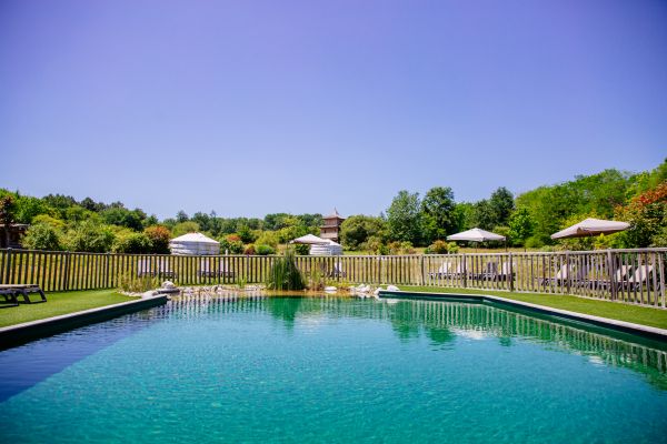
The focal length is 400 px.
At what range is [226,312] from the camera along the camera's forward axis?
8078 mm

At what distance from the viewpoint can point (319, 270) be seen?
1370 centimetres

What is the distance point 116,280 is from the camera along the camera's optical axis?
37.8ft

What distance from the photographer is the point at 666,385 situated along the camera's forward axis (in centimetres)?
355

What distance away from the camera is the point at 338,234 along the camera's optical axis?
186 feet

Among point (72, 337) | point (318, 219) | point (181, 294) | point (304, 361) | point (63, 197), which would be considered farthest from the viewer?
point (318, 219)

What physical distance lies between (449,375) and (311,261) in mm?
10280

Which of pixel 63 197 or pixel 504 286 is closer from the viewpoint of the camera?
pixel 504 286

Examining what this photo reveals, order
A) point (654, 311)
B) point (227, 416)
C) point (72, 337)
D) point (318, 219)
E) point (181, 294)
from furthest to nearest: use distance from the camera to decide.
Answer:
point (318, 219), point (181, 294), point (654, 311), point (72, 337), point (227, 416)

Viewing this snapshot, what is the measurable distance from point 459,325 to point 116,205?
77.4 metres

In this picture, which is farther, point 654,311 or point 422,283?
point 422,283

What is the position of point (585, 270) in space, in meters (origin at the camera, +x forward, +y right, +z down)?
(8.46, 5.34, 1.03)

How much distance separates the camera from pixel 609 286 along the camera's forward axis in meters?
7.80

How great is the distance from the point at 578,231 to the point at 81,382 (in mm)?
13188

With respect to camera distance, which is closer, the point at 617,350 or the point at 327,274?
the point at 617,350

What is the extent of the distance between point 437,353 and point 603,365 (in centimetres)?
173

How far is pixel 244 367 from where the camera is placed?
13.8 ft

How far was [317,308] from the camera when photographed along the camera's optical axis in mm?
8859

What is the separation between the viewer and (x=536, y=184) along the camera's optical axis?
5578 cm

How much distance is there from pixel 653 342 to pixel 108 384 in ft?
19.3

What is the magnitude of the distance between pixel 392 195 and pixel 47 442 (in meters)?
48.8

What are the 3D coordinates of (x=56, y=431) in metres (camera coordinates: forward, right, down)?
(2.61, -1.81, 1.37)

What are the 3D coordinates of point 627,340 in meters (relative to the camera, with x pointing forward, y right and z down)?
(5.06, 3.73, 1.50)
